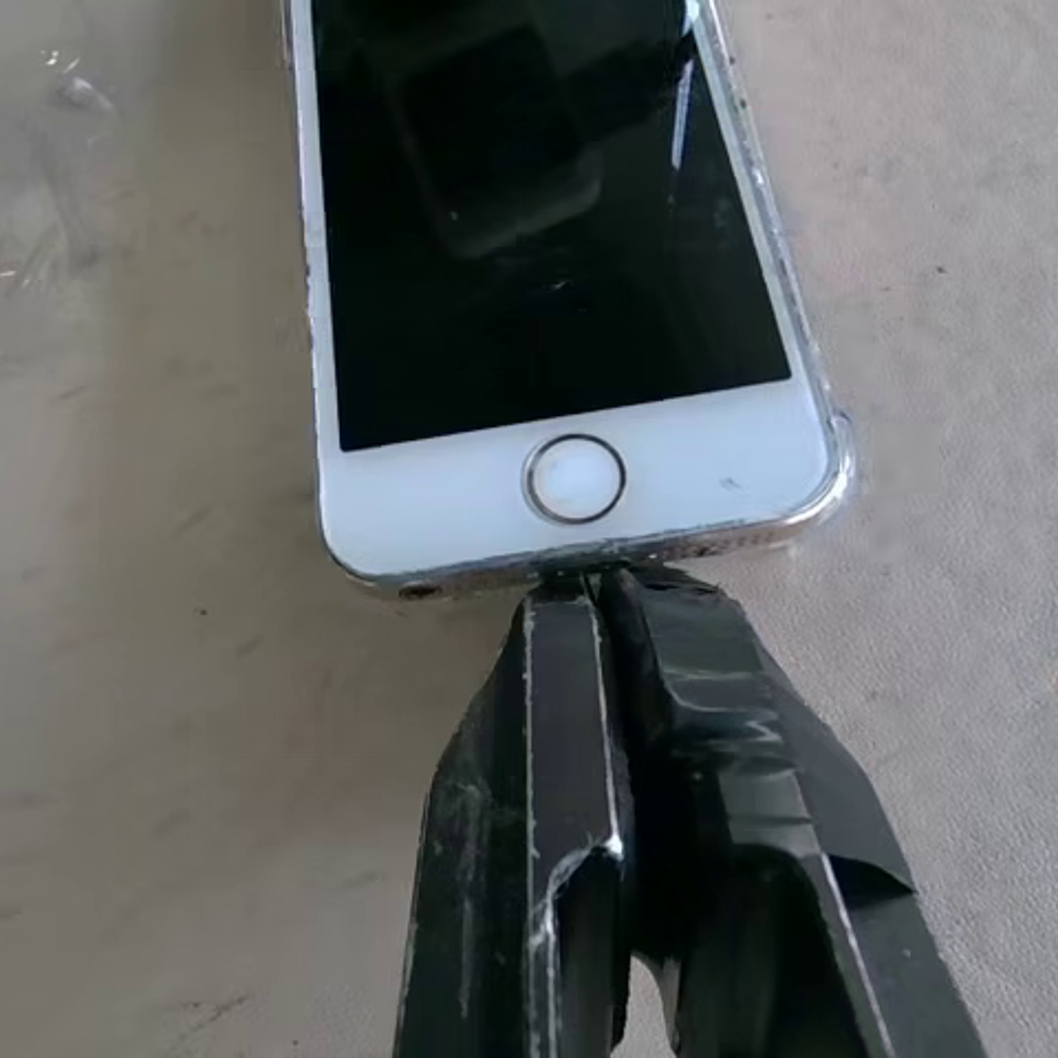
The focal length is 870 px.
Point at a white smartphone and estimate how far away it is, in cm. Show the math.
Location: (563, 362)
Endpoints: (309, 300), (790, 270)
Size in pixels = sqrt((790 - 309)**2 + (300 - 270)**2) = 482 px
Real size ~ 6.0 cm
Distance = focal length * real size / size in pixels = 870 * 6.0 / 482 = 10.8 cm
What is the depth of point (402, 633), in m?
0.11
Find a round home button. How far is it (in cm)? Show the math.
Location: (574, 472)
Endpoints: (525, 479), (624, 479)
Size in pixels = 624 - 525 = 99 px
Real size ~ 1.1 cm
Distance = focal length * real size / size in pixels = 870 * 1.1 / 99 = 9.7 cm
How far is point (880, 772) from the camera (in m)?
0.10
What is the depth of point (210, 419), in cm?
12.2
